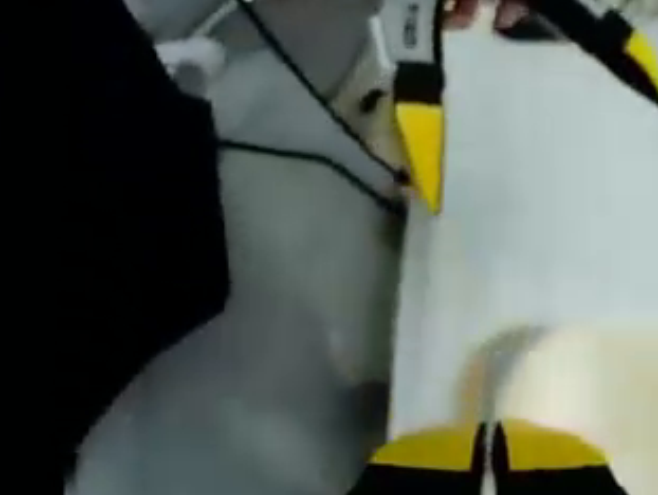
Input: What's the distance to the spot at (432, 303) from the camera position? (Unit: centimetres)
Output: Close to 31.4 centimetres.
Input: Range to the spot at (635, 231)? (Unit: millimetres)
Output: Its depth is about 292 millimetres.
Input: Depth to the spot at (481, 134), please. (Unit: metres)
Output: It's about 0.377 metres away.
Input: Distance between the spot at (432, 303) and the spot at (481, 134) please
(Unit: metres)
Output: That's roughly 0.168 metres.
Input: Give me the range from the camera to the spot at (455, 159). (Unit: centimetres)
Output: I'd estimate 37.1 centimetres.
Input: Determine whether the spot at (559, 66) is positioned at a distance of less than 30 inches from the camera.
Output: Yep.
